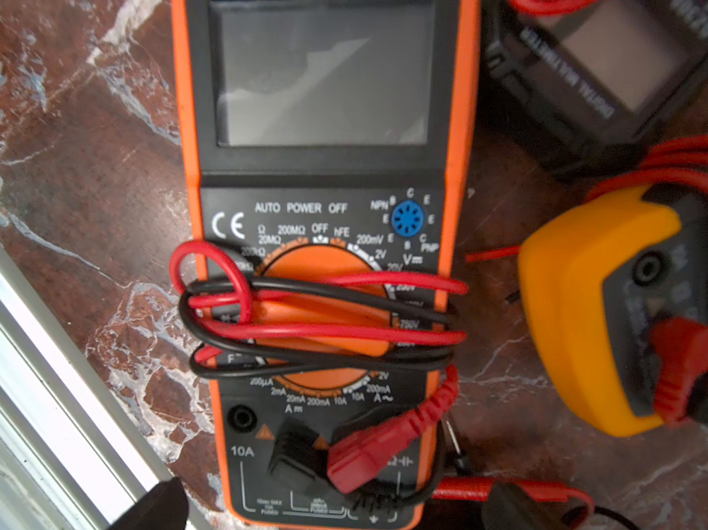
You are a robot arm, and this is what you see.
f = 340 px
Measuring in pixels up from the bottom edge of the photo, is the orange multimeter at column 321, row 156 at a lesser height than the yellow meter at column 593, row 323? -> no
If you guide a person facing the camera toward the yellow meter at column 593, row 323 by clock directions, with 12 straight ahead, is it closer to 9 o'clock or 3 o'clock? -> 9 o'clock
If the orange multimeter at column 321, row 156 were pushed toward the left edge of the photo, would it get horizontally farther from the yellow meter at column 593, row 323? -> yes
